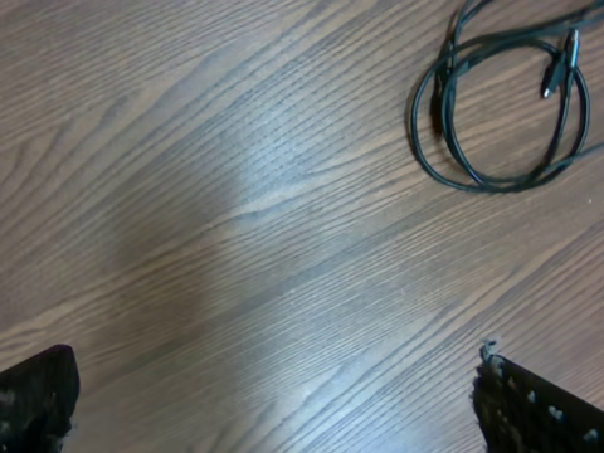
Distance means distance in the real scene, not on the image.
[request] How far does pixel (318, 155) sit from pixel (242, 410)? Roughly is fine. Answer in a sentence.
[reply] That's roughly 9 in.
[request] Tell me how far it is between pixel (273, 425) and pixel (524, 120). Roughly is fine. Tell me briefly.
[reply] approx 14 in
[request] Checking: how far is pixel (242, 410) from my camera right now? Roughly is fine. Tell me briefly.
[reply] Depth: 14 in.
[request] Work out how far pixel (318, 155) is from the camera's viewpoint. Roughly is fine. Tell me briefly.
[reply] About 14 in.
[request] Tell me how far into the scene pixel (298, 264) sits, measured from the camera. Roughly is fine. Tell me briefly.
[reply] Close to 14 in.
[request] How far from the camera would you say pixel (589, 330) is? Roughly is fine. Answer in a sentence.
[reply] It's 16 in away.
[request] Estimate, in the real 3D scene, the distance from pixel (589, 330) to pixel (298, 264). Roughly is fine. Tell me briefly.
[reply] About 11 in.
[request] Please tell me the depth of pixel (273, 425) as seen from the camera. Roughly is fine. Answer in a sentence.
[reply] Pixel (273, 425) sits about 14 in away.
